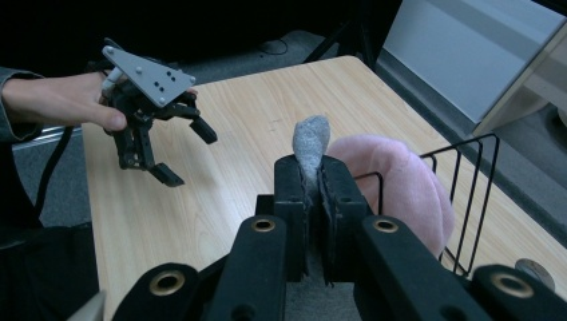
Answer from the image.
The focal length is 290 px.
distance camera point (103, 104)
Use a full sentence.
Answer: Point (103, 104) appears at a camera distance of 33.0 centimetres.
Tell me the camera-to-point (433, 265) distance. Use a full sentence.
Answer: Point (433, 265) lies at roughly 5.7 centimetres from the camera.
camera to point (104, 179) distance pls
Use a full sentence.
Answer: Seen from the camera, point (104, 179) lies at a depth of 42.5 centimetres.
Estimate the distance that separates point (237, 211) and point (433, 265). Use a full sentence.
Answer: Taking depth into account, point (237, 211) and point (433, 265) are 37.1 centimetres apart.
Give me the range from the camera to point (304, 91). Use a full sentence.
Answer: Point (304, 91) sits 60.1 centimetres from the camera.
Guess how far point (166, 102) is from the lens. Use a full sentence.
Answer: The camera sees point (166, 102) at a depth of 29.9 centimetres.
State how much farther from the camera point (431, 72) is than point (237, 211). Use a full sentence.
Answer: Compared with point (237, 211), point (431, 72) is farther from the lens by 113.1 centimetres.
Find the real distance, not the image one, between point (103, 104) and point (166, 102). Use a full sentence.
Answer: From point (103, 104) to point (166, 102) it is 9.0 centimetres.
